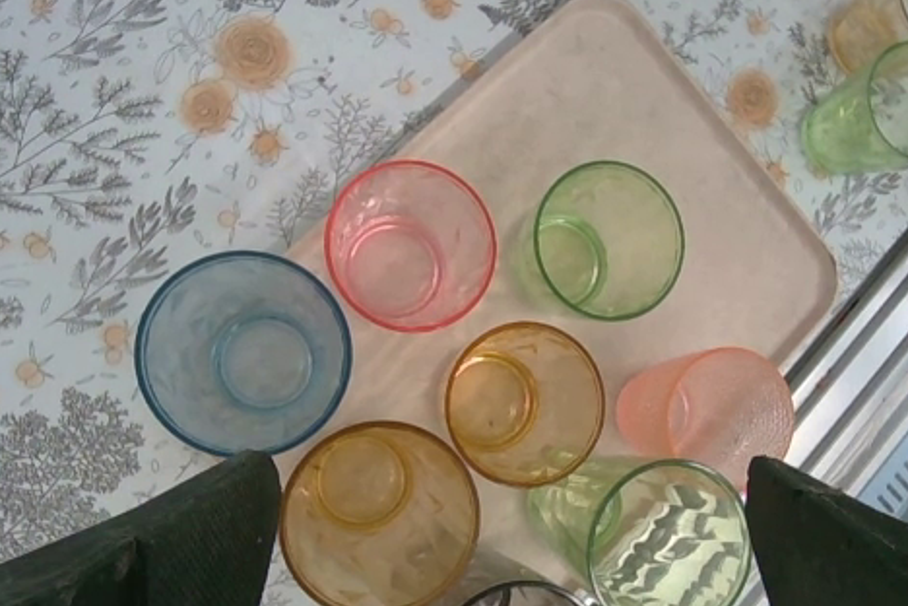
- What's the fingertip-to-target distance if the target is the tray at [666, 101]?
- The gap is 41.7 centimeters.
